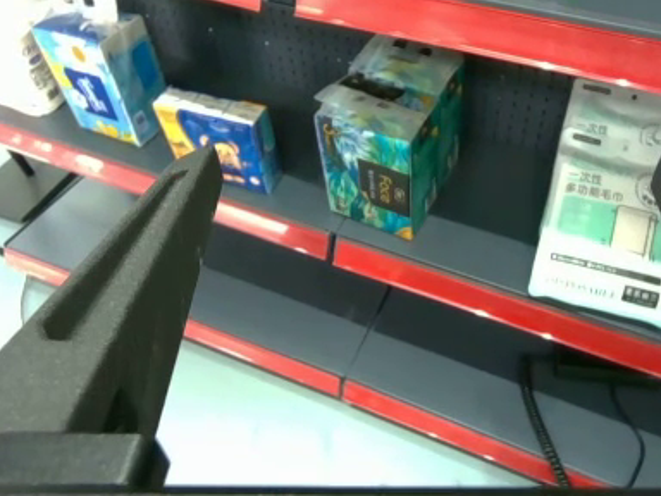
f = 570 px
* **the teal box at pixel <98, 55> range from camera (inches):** 29.9
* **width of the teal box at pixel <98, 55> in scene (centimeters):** 14.8
